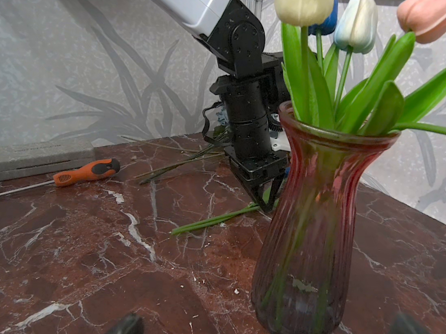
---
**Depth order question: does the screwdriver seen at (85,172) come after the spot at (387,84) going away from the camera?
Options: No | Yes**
Yes

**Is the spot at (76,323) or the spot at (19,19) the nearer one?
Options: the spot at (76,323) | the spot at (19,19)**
the spot at (76,323)

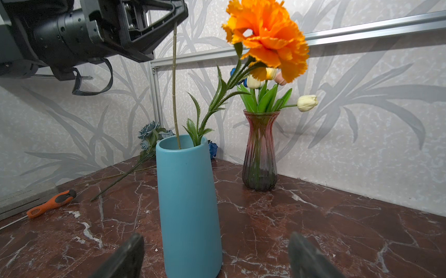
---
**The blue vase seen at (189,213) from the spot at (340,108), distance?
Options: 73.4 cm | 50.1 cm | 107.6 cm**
50.1 cm

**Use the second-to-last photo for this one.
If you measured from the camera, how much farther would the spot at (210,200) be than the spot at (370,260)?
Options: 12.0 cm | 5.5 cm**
12.0 cm

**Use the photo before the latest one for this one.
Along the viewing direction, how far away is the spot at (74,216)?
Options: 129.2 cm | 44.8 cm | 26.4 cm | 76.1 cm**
44.8 cm

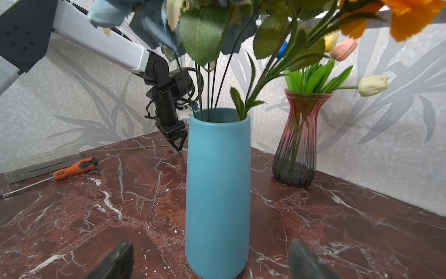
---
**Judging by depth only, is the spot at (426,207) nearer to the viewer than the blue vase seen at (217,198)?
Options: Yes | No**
No

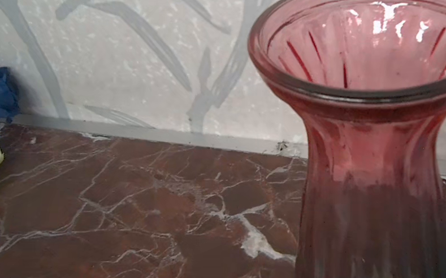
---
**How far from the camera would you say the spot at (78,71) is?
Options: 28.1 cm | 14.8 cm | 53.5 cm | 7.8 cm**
53.5 cm

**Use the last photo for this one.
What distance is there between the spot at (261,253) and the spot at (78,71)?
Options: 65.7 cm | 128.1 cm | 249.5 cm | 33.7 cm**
33.7 cm

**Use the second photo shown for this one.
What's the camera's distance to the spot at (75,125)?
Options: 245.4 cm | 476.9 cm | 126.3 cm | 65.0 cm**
65.0 cm

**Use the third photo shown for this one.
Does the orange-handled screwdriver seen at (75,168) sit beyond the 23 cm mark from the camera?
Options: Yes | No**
Yes

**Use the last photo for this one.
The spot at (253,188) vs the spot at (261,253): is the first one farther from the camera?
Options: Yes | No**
Yes

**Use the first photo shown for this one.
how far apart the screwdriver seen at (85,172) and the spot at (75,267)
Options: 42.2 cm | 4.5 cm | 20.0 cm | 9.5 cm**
20.0 cm

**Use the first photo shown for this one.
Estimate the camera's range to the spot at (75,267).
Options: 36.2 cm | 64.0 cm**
36.2 cm

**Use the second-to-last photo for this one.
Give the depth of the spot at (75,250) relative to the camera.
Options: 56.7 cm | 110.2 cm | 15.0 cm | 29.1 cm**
29.1 cm

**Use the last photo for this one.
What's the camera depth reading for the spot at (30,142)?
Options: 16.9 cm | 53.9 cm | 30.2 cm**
53.9 cm

